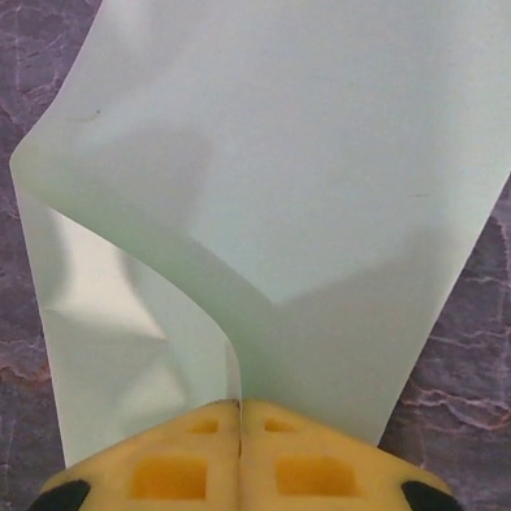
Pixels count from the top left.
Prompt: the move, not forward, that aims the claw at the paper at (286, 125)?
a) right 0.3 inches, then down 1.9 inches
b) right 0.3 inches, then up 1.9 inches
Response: b)

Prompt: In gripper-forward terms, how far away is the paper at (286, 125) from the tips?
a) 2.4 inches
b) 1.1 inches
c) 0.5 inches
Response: b)

